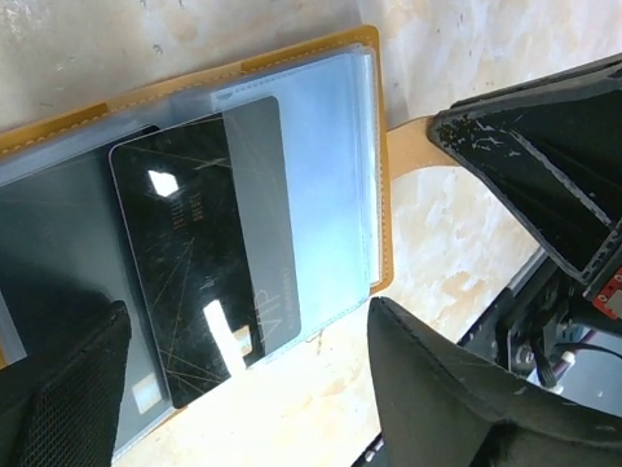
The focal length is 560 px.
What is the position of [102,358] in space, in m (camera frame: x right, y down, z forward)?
(-0.045, 0.027, 0.115)

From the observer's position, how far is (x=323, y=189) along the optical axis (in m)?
0.189

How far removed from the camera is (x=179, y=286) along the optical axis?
6.12 inches

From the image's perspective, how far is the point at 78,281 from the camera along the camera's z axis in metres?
0.134

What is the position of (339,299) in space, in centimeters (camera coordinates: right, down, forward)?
(1.0, 2.5, 21.1)

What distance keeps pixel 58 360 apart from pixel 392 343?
0.068 meters

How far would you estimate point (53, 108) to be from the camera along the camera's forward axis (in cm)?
13.0

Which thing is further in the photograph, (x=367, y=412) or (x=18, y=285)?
(x=367, y=412)

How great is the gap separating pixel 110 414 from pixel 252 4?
0.122 meters

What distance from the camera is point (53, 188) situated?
0.407 feet

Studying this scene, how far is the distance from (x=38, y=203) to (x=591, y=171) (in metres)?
0.163

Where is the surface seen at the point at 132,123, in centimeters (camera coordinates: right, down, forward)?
(-4.4, -2.7, 13.5)

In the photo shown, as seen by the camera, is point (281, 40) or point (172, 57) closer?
point (172, 57)

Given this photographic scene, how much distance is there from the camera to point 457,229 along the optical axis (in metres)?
0.302

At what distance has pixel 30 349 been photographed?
13.0 cm

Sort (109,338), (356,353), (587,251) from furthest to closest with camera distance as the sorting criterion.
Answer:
(356,353) > (587,251) > (109,338)

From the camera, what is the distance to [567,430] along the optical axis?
0.068 meters

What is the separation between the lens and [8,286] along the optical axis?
12.2 cm

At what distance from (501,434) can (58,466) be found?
6.8 centimetres

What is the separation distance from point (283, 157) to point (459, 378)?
9.7cm

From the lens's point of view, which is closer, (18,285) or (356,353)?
(18,285)

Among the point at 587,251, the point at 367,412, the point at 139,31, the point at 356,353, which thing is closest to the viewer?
the point at 139,31

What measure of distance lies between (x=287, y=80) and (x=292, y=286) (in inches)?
2.66
